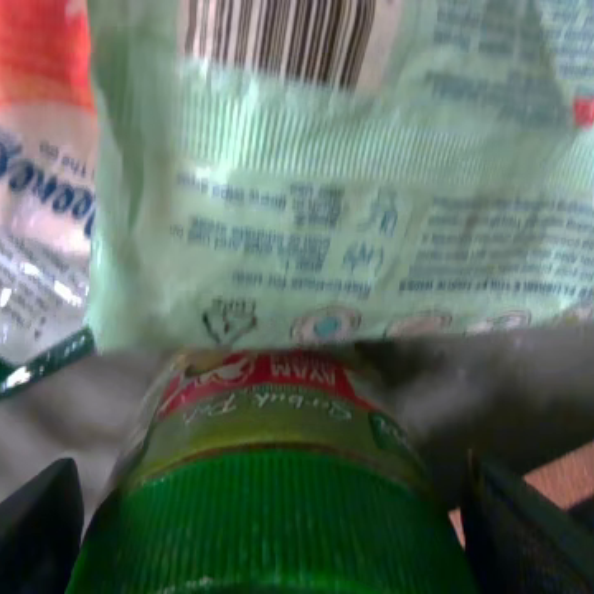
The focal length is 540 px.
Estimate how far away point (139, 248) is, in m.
0.084
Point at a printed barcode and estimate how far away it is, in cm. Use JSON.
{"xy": [299, 40], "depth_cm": 6.7}
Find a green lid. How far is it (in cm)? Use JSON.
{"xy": [269, 520], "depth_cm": 6.5}
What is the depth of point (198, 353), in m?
0.104
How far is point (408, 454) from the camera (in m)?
0.087
